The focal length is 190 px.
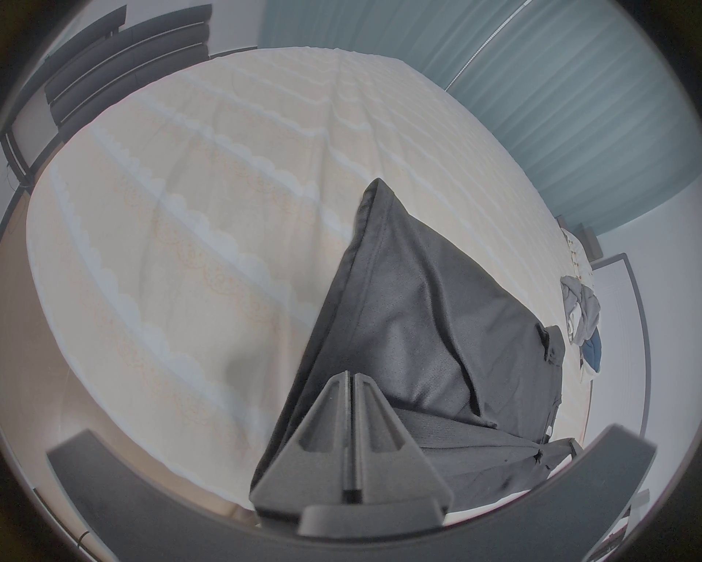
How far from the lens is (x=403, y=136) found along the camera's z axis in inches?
9.72

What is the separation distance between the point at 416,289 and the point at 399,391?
82 millimetres

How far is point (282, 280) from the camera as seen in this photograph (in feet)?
0.41

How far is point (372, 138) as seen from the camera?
213mm

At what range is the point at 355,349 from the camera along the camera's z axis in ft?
0.41

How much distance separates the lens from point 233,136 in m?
0.14

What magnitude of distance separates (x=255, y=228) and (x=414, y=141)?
11.35 inches

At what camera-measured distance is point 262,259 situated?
124mm

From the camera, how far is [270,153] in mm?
151

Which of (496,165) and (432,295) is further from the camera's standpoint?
(496,165)

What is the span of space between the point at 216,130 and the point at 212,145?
28 millimetres

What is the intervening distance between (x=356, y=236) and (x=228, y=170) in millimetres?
126

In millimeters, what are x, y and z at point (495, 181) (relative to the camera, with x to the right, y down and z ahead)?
(371, -254, 372)

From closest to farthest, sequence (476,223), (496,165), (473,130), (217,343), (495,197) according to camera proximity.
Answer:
(217,343) → (476,223) → (495,197) → (496,165) → (473,130)

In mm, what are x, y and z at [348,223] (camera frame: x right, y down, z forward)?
(-1, -50, 159)

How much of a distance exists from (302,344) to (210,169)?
0.16 meters

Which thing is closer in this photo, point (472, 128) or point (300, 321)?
point (300, 321)

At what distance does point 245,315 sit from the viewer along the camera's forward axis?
0.11 m

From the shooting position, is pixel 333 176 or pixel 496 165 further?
pixel 496 165

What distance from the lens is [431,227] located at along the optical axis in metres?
0.20

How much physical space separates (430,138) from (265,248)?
0.36m

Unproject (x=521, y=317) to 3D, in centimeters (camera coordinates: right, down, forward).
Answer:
(26.2, 5.6, 22.4)

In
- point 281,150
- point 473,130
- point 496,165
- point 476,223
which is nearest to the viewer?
point 281,150
